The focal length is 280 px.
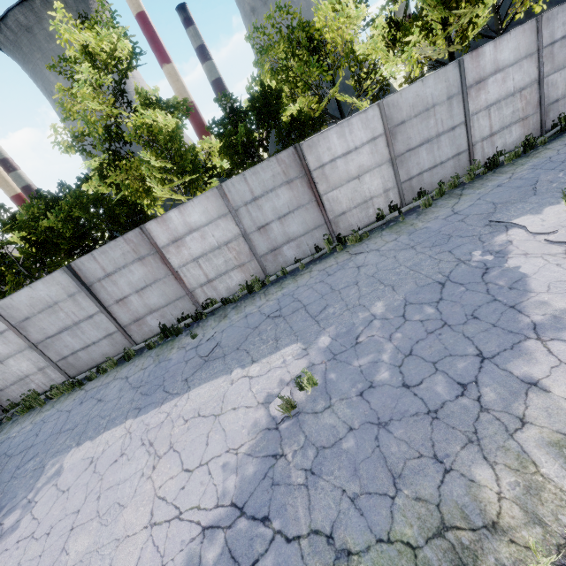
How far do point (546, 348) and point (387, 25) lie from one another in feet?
46.1

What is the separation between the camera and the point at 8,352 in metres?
10.2

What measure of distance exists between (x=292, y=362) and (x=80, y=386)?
8551 millimetres

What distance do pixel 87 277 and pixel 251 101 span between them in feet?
33.1

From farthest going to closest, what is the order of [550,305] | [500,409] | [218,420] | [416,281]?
[416,281]
[218,420]
[550,305]
[500,409]

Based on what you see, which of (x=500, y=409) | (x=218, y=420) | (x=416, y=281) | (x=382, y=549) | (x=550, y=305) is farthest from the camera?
(x=416, y=281)

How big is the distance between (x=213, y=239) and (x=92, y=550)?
806cm

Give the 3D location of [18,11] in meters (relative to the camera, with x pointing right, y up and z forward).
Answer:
(-49.20, 50.51, 52.56)

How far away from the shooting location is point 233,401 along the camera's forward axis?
20.2 ft

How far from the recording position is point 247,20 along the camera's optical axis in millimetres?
67062

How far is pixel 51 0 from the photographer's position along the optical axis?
53.4m

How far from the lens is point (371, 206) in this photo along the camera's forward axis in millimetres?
10484

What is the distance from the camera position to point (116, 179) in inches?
432

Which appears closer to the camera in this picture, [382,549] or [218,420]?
[382,549]

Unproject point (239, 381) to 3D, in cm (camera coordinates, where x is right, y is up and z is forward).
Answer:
(-102, -231, 662)

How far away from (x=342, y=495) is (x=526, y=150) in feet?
40.9

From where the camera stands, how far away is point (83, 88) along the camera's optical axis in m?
9.21

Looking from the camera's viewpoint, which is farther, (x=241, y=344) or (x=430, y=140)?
(x=430, y=140)

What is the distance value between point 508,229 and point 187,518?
8.96 meters

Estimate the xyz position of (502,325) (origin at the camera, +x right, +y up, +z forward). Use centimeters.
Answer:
(375, -73, 483)

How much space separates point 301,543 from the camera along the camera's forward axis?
3555 millimetres

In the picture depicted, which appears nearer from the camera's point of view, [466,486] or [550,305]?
[466,486]

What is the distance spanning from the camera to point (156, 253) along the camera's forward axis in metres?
9.94
